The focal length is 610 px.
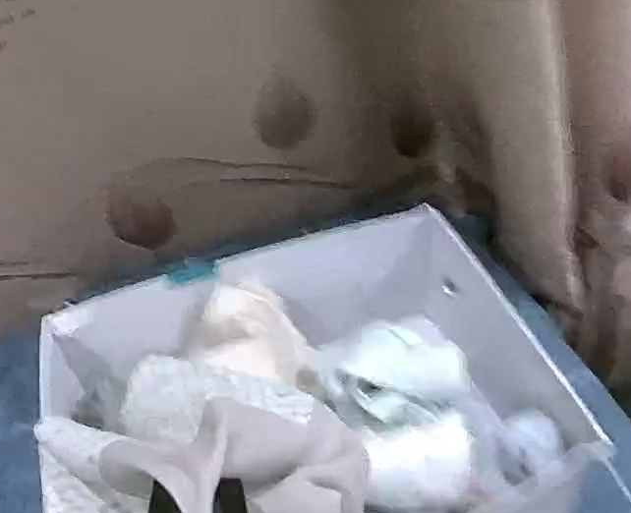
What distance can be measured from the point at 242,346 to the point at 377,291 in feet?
0.40

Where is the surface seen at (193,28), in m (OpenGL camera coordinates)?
(-0.085, 0.173, -0.424)

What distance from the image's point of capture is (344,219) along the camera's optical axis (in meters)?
0.61

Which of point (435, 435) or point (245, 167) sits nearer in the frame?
point (435, 435)

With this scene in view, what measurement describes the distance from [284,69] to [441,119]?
188 mm

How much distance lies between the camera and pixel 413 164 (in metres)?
0.61

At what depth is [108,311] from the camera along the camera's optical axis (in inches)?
15.37

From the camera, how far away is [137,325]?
1.320ft

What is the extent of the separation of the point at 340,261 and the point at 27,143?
0.856 feet

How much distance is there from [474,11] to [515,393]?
241 mm

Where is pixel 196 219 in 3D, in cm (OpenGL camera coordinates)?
(-10.9, 3.5, -55.1)

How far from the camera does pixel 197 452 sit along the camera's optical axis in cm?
11.1

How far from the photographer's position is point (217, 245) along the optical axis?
0.58 metres

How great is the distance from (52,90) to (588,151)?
17.83 inches

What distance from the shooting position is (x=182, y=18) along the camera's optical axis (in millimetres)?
416

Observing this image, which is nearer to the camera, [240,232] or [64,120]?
[64,120]

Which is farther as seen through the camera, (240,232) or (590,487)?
(240,232)

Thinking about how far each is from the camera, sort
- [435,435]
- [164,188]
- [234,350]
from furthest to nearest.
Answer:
[164,188] > [234,350] > [435,435]

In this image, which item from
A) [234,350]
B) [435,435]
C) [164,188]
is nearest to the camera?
[435,435]

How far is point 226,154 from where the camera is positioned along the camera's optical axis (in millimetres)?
511

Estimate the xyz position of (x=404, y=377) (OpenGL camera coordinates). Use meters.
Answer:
(0.049, -0.064, -0.319)

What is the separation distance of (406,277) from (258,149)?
170 mm

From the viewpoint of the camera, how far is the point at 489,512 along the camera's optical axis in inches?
9.91
